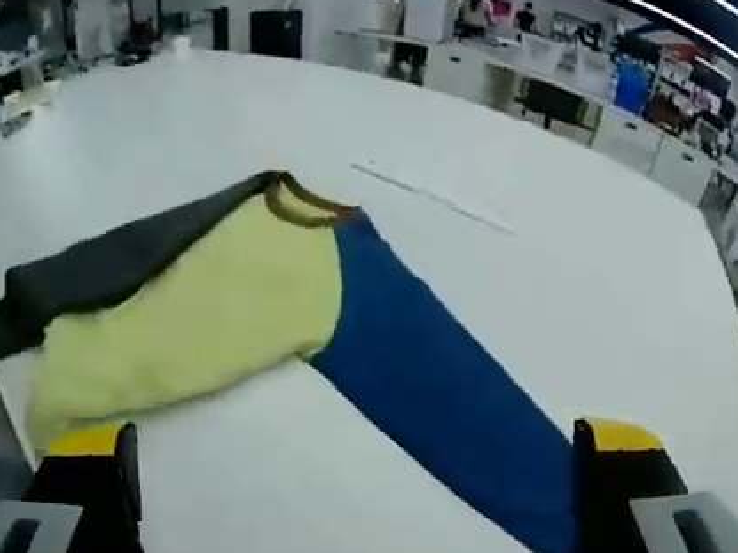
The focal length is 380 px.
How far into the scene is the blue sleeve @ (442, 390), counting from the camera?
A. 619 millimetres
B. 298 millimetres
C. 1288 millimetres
B.
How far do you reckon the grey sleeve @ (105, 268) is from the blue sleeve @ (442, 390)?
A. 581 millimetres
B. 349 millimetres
B.
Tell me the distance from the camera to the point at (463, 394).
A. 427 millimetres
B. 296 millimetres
B.
